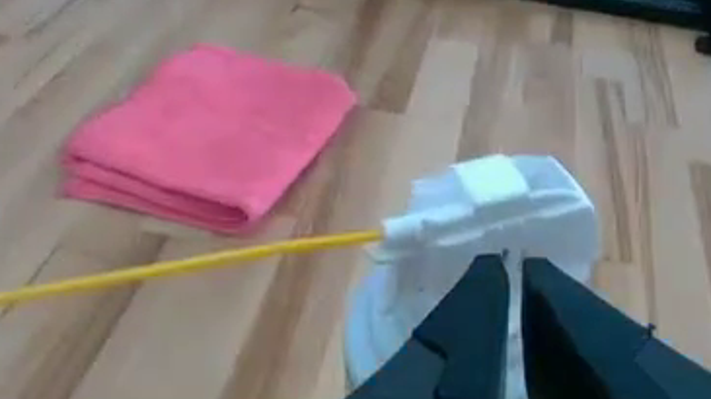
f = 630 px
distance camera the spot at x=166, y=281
About 379mm.
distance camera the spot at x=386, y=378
About 65mm.
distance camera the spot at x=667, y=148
About 463mm.
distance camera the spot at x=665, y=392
About 58mm.
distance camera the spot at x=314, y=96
About 480mm.
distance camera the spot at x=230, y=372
About 338mm.
